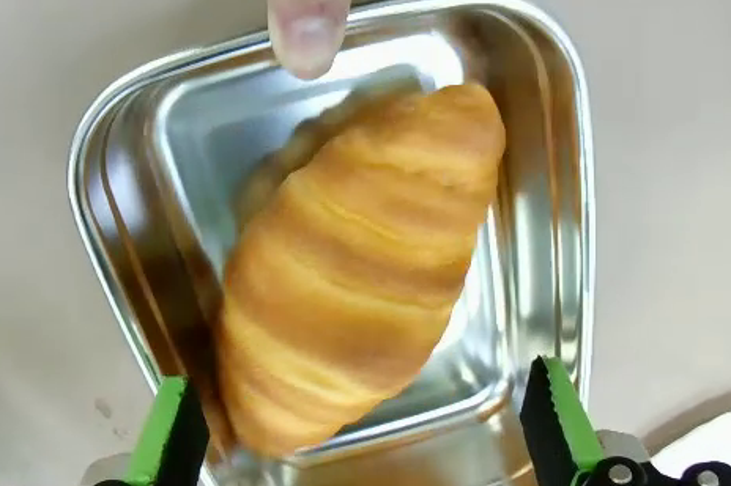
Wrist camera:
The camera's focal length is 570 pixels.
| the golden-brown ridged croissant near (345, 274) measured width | 6.2 centimeters. |
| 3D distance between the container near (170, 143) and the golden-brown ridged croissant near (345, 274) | 6.8 centimeters. |
